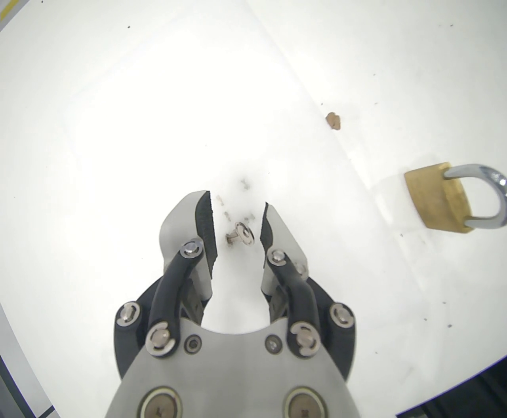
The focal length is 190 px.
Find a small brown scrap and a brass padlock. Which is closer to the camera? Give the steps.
Small brown scrap: pixel (332, 120), depth ≈ 14.2 cm
Brass padlock: pixel (439, 198), depth ≈ 11.1 cm
Compare the depths: 11.1 < 14.2
Closer to the camera: brass padlock
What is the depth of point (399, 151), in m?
0.136
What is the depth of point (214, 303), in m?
0.155
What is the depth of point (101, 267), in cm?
17.1
